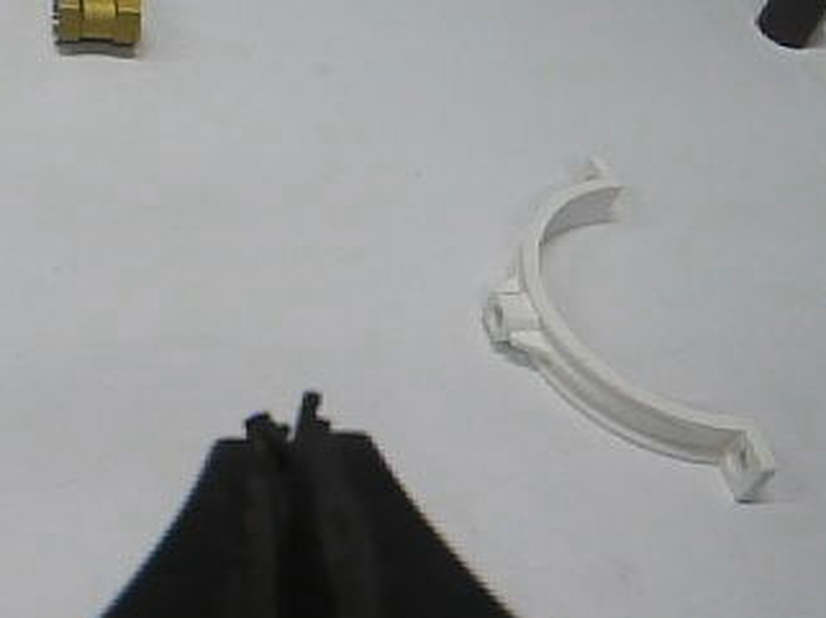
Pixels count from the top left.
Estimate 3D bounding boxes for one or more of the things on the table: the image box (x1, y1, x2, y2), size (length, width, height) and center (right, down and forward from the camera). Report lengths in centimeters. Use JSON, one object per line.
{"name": "white curved plastic part", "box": [482, 159, 775, 503], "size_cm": [14.0, 7.5, 1.6], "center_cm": [6.3, 0.8, 46.6]}

